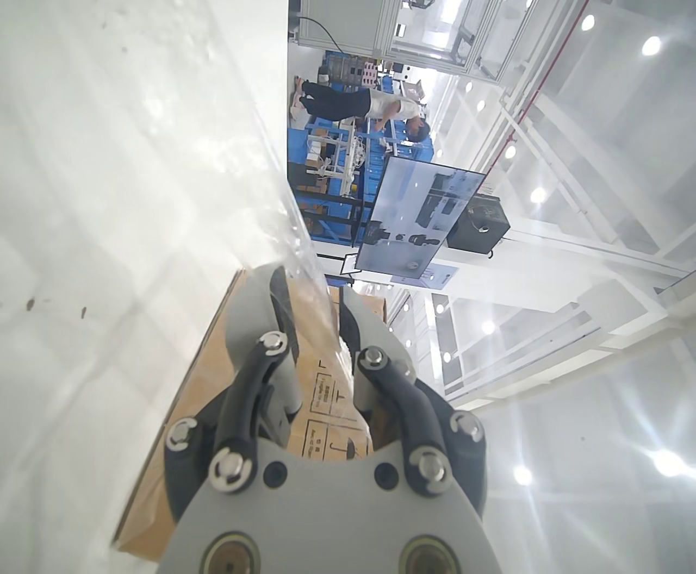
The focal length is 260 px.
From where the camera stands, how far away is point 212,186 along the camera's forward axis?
19.1 centimetres

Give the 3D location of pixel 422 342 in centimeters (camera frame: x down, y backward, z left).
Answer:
(111.8, -573.9, -197.5)

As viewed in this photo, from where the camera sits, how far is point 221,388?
203mm

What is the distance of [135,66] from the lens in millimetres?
102

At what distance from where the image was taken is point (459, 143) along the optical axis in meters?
5.149

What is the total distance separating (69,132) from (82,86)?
0.057 ft

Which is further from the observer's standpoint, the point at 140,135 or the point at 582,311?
the point at 582,311

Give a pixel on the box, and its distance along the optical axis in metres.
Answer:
(320, 380), 0.219 metres

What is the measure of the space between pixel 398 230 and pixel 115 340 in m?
2.685

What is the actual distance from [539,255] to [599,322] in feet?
3.954

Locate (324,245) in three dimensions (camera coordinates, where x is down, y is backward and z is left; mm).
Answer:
(-634, -3632, 112)

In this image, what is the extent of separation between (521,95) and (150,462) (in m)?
5.912

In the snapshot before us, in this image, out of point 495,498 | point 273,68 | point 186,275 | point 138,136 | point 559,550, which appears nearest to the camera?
point 138,136

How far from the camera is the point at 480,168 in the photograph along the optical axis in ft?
15.216

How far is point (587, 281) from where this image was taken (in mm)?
3372

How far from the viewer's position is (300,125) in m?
3.388

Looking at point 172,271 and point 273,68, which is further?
point 273,68

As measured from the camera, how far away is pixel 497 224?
324.0cm
